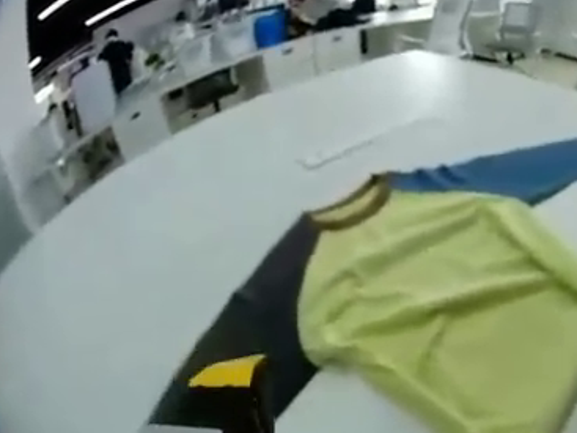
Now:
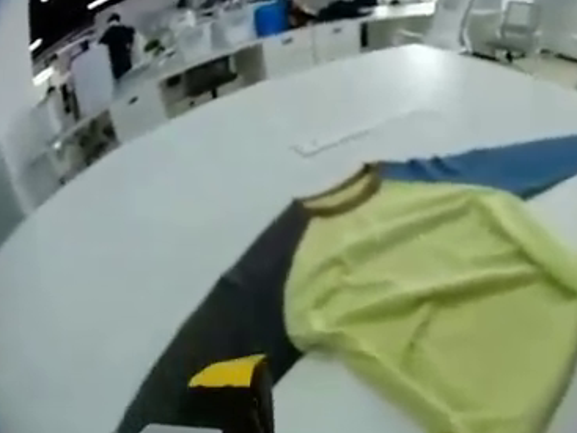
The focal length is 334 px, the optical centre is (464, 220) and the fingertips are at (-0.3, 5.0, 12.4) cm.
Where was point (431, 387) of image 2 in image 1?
[447, 396]
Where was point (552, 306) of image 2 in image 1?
[563, 311]
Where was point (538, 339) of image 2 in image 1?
[550, 345]
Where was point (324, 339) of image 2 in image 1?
[339, 353]
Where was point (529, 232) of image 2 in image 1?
[537, 238]
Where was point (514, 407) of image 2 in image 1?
[529, 412]
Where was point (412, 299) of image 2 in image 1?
[426, 311]
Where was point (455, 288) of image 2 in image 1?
[468, 298]
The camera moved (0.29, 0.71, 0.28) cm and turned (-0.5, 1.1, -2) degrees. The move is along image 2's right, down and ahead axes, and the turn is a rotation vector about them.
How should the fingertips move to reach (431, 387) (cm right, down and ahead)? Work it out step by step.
In image 1: (447, 396)
Lens distortion: too large to triangulate
Depth ≈ 23.7 cm
Right of the camera ≈ -2.6 cm
Down from the camera ≈ 13.0 cm
Offset = (right, down, depth) − fingertips = (-2.6, 13.0, 23.7) − (-0.3, 5.0, 12.4) = (-2.3, 8.0, 11.3) cm
If I closed now, would that point be between the fingertips? no
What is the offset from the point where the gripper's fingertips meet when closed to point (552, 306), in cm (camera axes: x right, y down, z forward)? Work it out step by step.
In image 1: (563, 311)
Lens distortion: small
Corrected for the turn = (563, 311) rotated by (0.5, -1.1, 2) degrees = (553, 311)
Disparity in y = 311 − 306 = 5 px, too small to triangulate
Depth ≈ 30.6 cm
Right of the camera ≈ 8.5 cm
Down from the camera ≈ 8.2 cm
Offset = (right, down, depth) − fingertips = (8.5, 8.2, 30.6) − (-0.3, 5.0, 12.4) = (8.8, 3.2, 18.2) cm
If I closed now, would that point be between the fingertips? no
